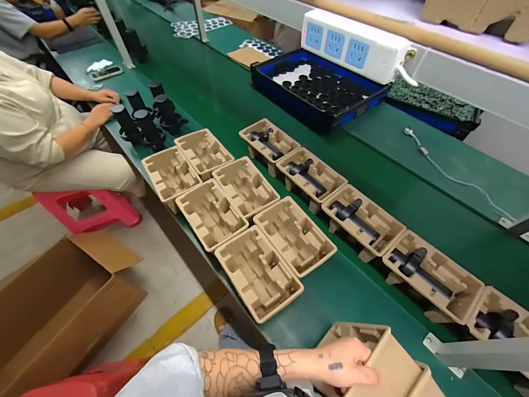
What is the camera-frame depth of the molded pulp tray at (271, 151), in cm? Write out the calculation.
Edge pixels: (239, 132), (301, 146)
Real size parallel to the image plane ≈ 26.3 cm
Apparent size = √((301 − 239)² + (146 − 132)²) = 64 px
Focal length ≈ 230 px
Depth = focal length × real size ÷ apparent size = 230 × 26.3 ÷ 64 = 94.5 cm
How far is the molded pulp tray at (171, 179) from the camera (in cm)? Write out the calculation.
Edge pixels: (141, 160), (178, 210)
Real size parallel to the image plane ≈ 23.3 cm
Apparent size = √((178 − 141)² + (210 − 160)²) = 62 px
Depth = focal length × real size ÷ apparent size = 230 × 23.3 ÷ 62 = 86.4 cm
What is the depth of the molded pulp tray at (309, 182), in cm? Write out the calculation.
Edge pixels: (280, 158), (325, 199)
Real size parallel to the image plane ≈ 22.9 cm
Apparent size = √((325 − 280)² + (199 − 158)²) = 61 px
Depth = focal length × real size ÷ apparent size = 230 × 22.9 ÷ 61 = 86.3 cm
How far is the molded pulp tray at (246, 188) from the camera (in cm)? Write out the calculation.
Edge pixels: (229, 162), (262, 210)
Real size parallel to the image plane ≈ 20.8 cm
Apparent size = √((262 − 229)² + (210 − 162)²) = 58 px
Depth = focal length × real size ÷ apparent size = 230 × 20.8 ÷ 58 = 82.5 cm
